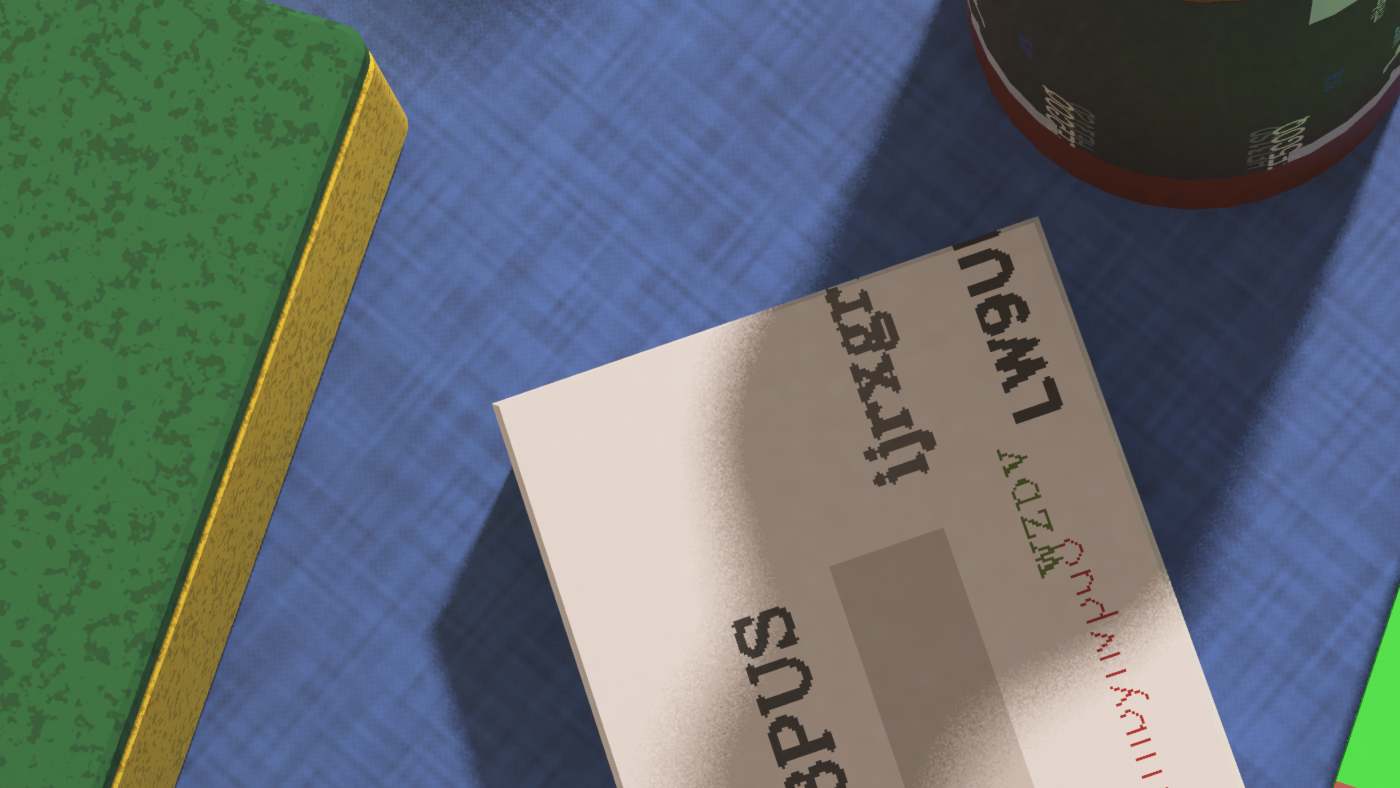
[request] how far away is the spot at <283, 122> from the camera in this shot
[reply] Close to 53.3 centimetres.
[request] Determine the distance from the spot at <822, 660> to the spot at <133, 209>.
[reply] The distance is about 10.2 centimetres.
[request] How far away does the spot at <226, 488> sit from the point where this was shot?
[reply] About 53.2 centimetres from the camera.
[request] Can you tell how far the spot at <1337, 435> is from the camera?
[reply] The spot at <1337, 435> sits about 55.0 centimetres away.
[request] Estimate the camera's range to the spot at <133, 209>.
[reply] Approximately 53.2 centimetres.
